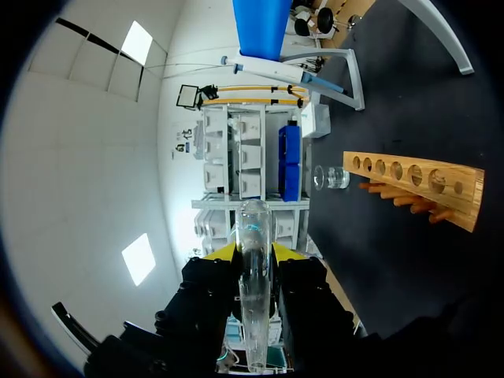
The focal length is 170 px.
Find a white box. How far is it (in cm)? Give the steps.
Pixel: (249, 153)
Endpoints: (239, 157), (261, 157)
Apparent span = 261 - 239 = 22 px
Actual span: about 22.7 cm
Distance from the camera = focal length * actual span / apparent span = 170 * 22.7 / 22 = 175.4 cm
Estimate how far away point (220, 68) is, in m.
2.088
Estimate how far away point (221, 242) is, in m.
2.078
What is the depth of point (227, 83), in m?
2.139
